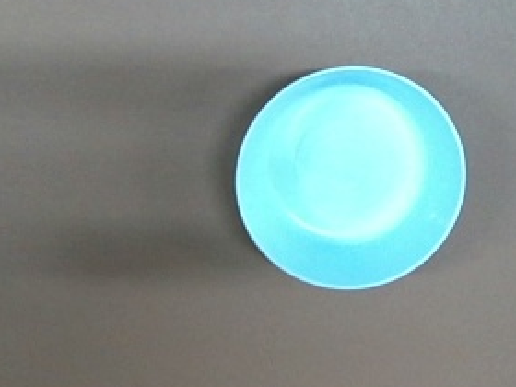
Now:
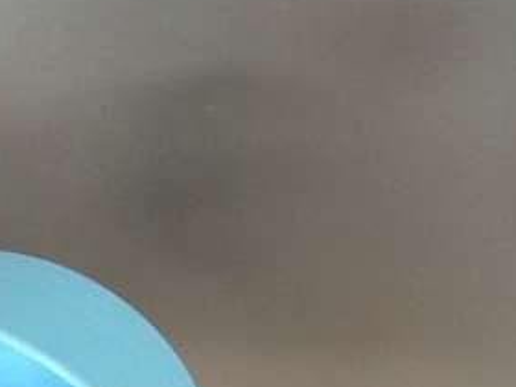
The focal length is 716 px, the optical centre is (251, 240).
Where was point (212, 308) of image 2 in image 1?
out of view
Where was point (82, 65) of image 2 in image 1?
out of view
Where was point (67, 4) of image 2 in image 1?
out of view
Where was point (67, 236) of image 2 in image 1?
out of view
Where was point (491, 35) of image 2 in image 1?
out of view
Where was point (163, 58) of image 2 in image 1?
out of view
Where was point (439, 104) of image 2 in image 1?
out of view
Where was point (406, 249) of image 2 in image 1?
out of view
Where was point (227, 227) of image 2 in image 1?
out of view
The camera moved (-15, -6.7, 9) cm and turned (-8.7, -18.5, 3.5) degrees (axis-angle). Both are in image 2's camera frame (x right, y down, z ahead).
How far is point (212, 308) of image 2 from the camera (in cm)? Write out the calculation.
Match in image 1: out of view, so can't triangulate
Depth ~ 46.0 cm
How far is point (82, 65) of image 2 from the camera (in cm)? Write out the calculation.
Match in image 1: out of view, so can't triangulate
Depth ~ 41.2 cm
